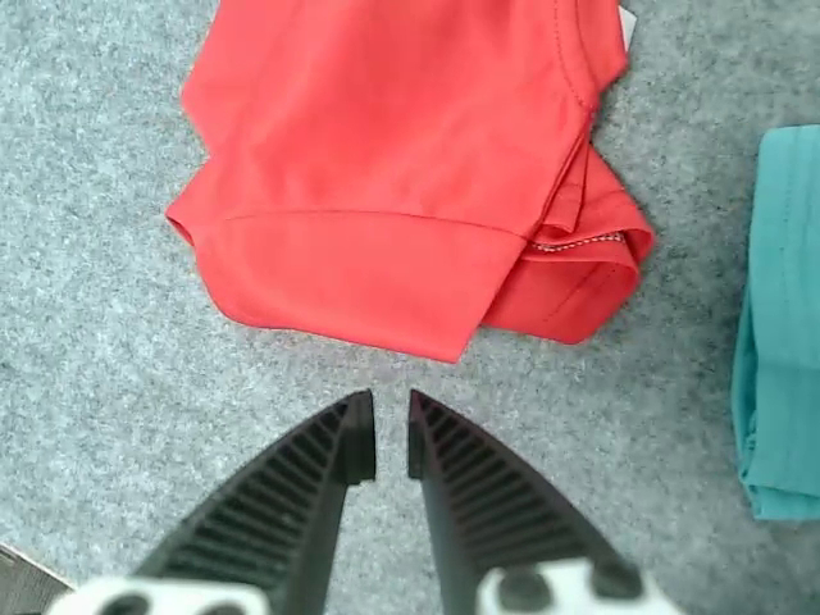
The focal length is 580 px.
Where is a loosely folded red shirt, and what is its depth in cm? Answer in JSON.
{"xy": [386, 167], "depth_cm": 22.7}
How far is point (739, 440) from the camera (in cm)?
21.6
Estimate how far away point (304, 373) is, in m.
0.253
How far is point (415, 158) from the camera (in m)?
0.225
